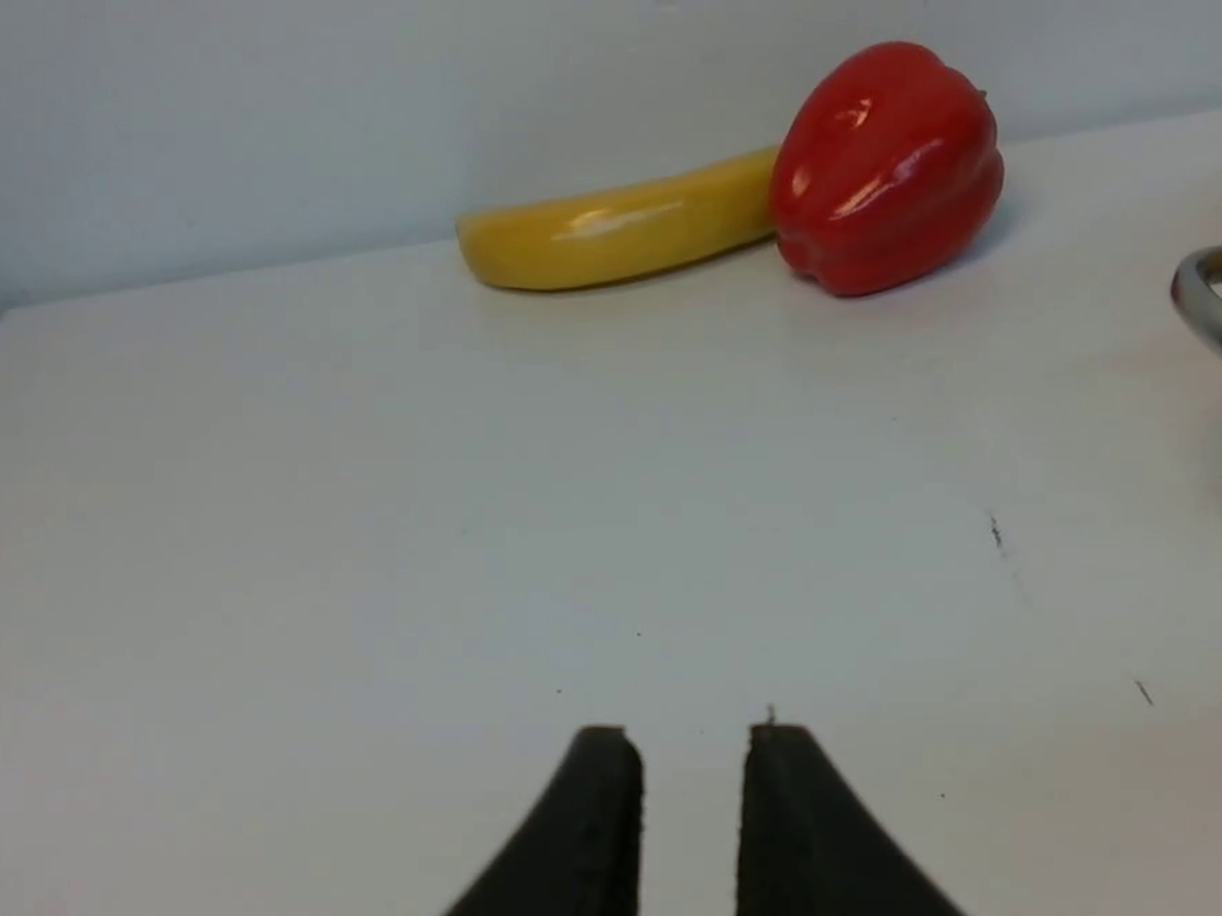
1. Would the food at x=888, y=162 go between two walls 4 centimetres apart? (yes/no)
No
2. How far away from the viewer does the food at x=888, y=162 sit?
About 43 centimetres
